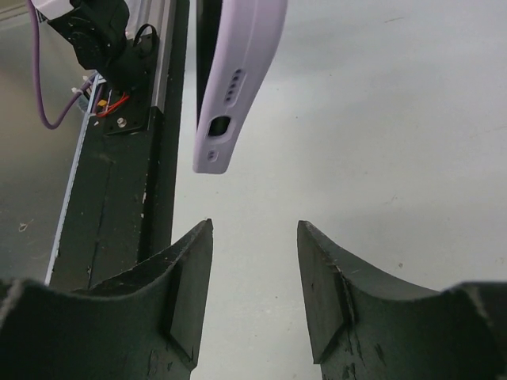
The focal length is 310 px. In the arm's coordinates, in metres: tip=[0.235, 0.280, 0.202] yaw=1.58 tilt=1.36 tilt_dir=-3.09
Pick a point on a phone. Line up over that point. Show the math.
Phone: pixel (238, 31)
Where the gripper would land: (254, 226)
Offset right in the image ≈ 0.020 m, after correcting for the viewing angle (in raw pixels, the point is left of the landing spot)
Offset up in the image ≈ 0.000 m
Image right, in the arm's axes = (cos(yaw), sin(yaw)) = (cos(1.58), sin(1.58)) = (-0.009, 1.000)
Image up, in the arm's axes = (-sin(yaw), cos(yaw)) = (-1.000, -0.009)
Move = offset right × image right + offset up × image up = 0.020 × (-0.009, 1.000) + 0.000 × (-1.000, -0.009) = (0.000, 0.020) m
New position = tip + move = (0.235, 0.280) + (0.000, 0.020) = (0.235, 0.300) m
Length of the move = √(0.000² + 0.020²) = 0.02000 m
Already lined up (within 0.02 m)? 0.02000 ≥ 0.02, so no
